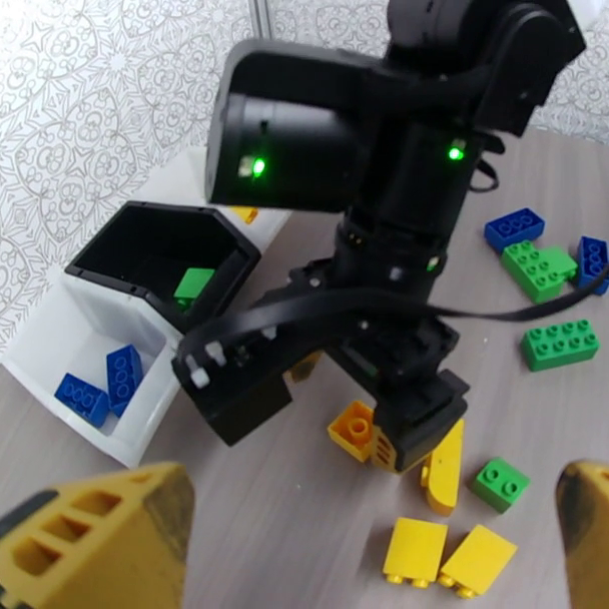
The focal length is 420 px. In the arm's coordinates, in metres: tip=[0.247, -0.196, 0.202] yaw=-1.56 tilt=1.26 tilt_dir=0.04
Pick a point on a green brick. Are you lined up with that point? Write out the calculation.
Green brick: at (567, 344)
Where the gripper would land, going straight down: (394, 567)
Gap right in the picture ≈ 0.154 m
Gap up in the picture ≈ 0.164 m
Picture right, in the arm's axes = (cos(yaw), sin(yaw)) = (cos(-1.56), sin(-1.56)) = (0.011, -1.000)
Picture up, in the arm's axes = (-sin(yaw), cos(yaw)) = (1.000, 0.011)
Move = gap right × picture right + gap up × picture up = 0.154 × (0.011, -1.000) + 0.164 × (1.000, 0.011) = (0.166, -0.152) m
New position = tip + move = (0.247, -0.196) + (0.166, -0.152) = (0.413, -0.348) m
Distance to move = √(0.166² + (-0.152)²) = 0.225 m
Lined up (within 0.02 m)? 0.225 ≥ 0.02, so no
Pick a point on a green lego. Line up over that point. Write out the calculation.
Green lego: at (540, 271)
Where the gripper would land, going straight down: (394, 567)
Gap right in the picture ≈ 0.153 m
Gap up in the picture ≈ 0.249 m
Picture right, in the arm's axes = (cos(yaw), sin(yaw)) = (cos(-1.56), sin(-1.56)) = (0.011, -1.000)
Picture up, in the arm's axes = (-sin(yaw), cos(yaw)) = (1.000, 0.011)
Move = gap right × picture right + gap up × picture up = 0.153 × (0.011, -1.000) + 0.249 × (1.000, 0.011) = (0.251, -0.150) m
New position = tip + move = (0.247, -0.196) + (0.251, -0.150) = (0.498, -0.346) m
Distance to move = √(0.251² + (-0.150)²) = 0.292 m
Lined up before moving (within 0.02 m)? 0.292 ≥ 0.02, so no
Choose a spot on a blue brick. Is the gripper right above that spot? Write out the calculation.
Blue brick: at (517, 226)
Where the gripper would land, going straight down: (394, 567)
Gap right in the picture ≈ 0.146 m
Gap up in the picture ≈ 0.315 m
Picture right, in the arm's axes = (cos(yaw), sin(yaw)) = (cos(-1.56), sin(-1.56)) = (0.011, -1.000)
Picture up, in the arm's axes = (-sin(yaw), cos(yaw)) = (1.000, 0.011)
Move = gap right × picture right + gap up × picture up = 0.146 × (0.011, -1.000) + 0.315 × (1.000, 0.011) = (0.317, -0.143) m
New position = tip + move = (0.247, -0.196) + (0.317, -0.143) = (0.564, -0.339) m
Distance to move = √(0.317² + (-0.143)²) = 0.348 m
Lined up (within 0.02 m)? 0.348 ≥ 0.02, so no
